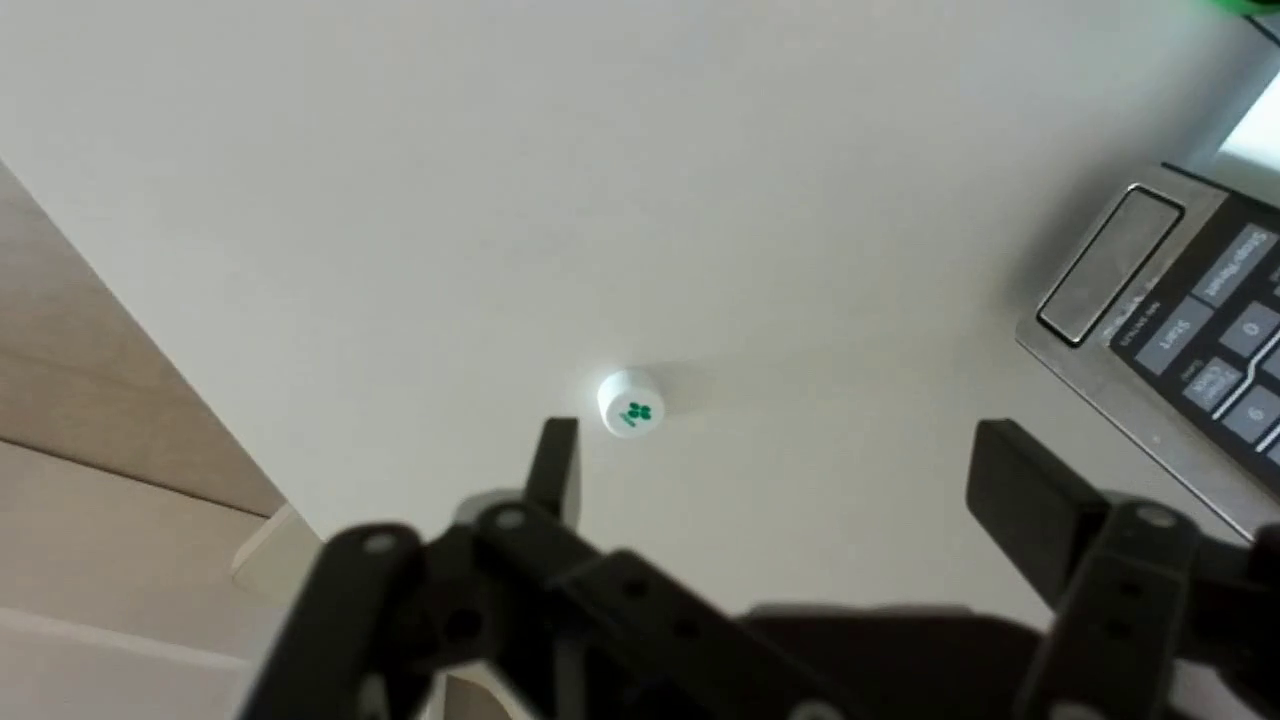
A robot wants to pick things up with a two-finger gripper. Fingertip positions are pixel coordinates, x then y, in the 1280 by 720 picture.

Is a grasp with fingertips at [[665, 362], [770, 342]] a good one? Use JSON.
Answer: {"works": false, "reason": "misses"}

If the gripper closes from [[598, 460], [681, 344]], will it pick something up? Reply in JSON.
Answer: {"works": true}

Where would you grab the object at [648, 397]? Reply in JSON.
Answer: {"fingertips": [[577, 414], [680, 387]]}

